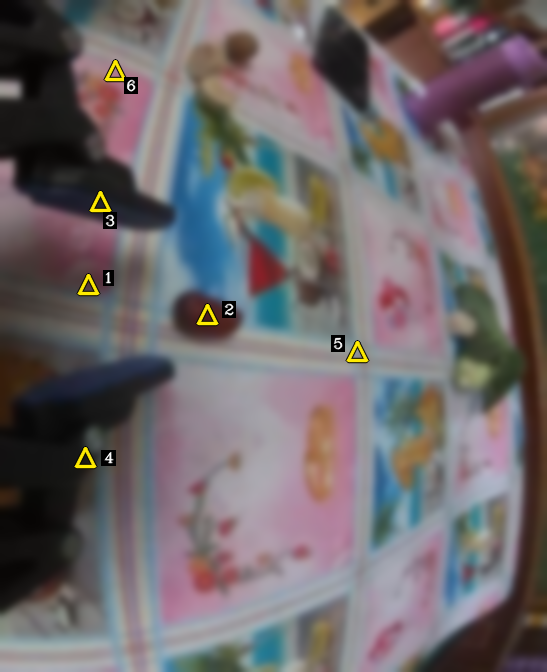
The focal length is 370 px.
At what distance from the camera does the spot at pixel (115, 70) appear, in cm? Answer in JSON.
{"estimate_cm": 14.0}
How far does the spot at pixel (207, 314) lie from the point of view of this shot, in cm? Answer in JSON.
{"estimate_cm": 14.6}
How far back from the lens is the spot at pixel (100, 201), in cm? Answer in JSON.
{"estimate_cm": 7.9}
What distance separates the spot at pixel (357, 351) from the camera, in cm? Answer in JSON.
{"estimate_cm": 23.1}
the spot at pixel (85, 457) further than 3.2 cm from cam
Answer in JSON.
{"estimate": true}
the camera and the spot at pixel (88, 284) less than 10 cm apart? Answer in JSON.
{"estimate": false}
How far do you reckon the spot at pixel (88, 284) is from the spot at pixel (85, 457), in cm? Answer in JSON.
{"estimate_cm": 7.7}
